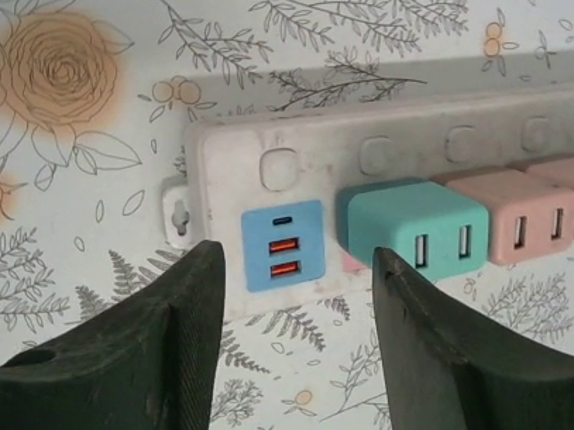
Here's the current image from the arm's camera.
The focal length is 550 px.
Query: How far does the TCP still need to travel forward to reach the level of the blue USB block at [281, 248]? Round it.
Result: 4 cm
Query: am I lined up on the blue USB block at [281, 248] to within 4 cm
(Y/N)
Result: N
